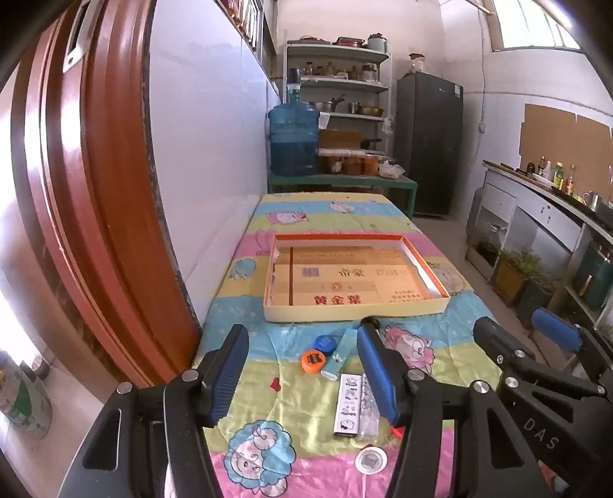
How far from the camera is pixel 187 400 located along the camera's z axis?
62 mm

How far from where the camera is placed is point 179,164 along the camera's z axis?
25.9 centimetres

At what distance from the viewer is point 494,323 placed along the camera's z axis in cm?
10.8

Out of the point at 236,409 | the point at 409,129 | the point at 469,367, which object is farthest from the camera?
the point at 409,129

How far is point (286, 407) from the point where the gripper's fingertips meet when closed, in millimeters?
158

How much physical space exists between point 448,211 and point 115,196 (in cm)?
270.9

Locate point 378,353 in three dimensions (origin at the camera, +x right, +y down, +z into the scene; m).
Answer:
(0.032, 0.036, 0.091)

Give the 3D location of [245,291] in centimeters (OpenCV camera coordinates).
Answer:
(-9.9, 4.2, 39.7)

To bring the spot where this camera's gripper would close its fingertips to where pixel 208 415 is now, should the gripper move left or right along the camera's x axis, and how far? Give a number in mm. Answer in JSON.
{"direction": "left", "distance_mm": 30}

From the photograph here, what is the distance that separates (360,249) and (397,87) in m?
2.289

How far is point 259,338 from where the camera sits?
315 mm

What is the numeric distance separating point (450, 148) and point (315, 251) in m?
2.199

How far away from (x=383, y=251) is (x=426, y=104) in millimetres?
1999

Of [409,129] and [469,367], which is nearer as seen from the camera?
[469,367]

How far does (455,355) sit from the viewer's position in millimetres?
273

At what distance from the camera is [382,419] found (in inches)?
8.32

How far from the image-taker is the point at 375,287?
0.403 metres

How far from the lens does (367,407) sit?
0.210 metres

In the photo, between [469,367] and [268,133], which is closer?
[469,367]

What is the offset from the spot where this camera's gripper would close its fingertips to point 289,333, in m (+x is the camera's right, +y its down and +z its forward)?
(-0.019, 0.056, 0.186)

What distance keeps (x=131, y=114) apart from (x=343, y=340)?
0.364 meters

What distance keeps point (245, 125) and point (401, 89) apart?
2.043 m

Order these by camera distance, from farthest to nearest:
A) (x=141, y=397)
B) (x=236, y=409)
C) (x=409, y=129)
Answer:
(x=409, y=129)
(x=236, y=409)
(x=141, y=397)

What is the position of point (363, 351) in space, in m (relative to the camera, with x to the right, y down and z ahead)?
(0.029, 0.040, 0.105)

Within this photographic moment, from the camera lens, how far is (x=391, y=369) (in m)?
0.080

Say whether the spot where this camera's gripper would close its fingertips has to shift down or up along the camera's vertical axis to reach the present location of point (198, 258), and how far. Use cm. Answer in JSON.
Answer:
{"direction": "up", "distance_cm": 4.9}

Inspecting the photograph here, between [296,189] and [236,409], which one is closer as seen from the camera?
[236,409]
